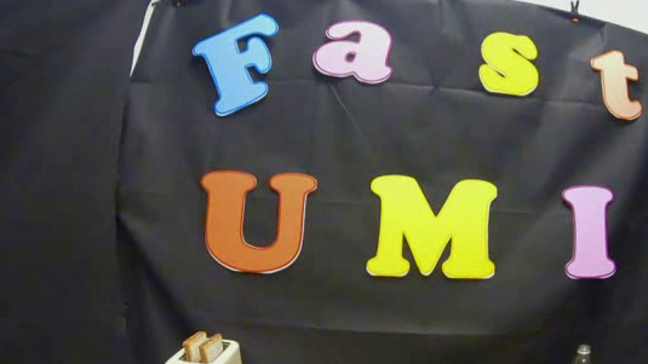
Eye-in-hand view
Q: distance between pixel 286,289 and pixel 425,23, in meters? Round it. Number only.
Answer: 0.90
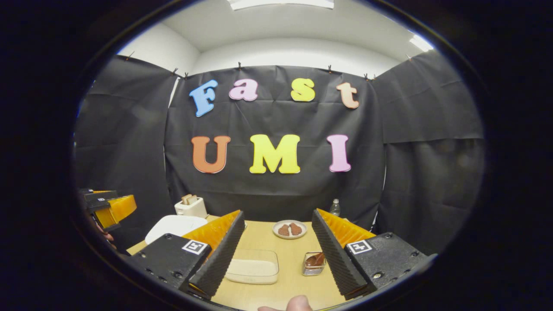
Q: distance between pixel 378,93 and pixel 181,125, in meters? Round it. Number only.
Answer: 1.80
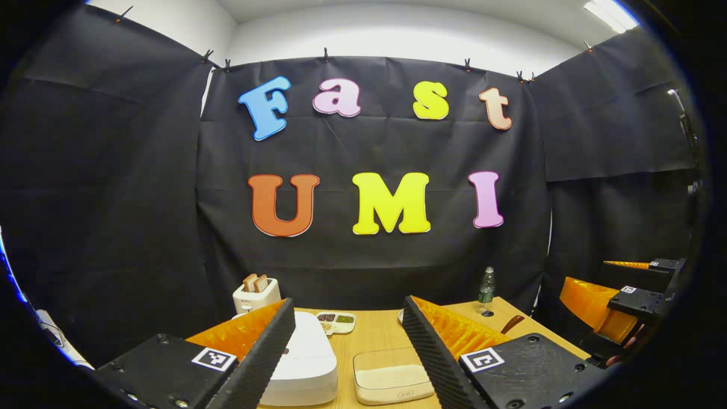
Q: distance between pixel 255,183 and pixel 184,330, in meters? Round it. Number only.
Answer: 0.81
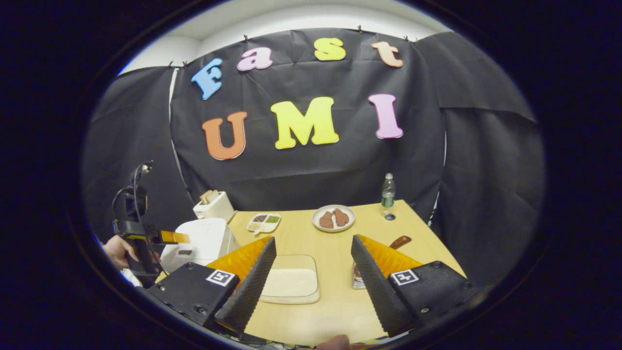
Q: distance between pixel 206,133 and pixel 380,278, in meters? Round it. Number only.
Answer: 1.04
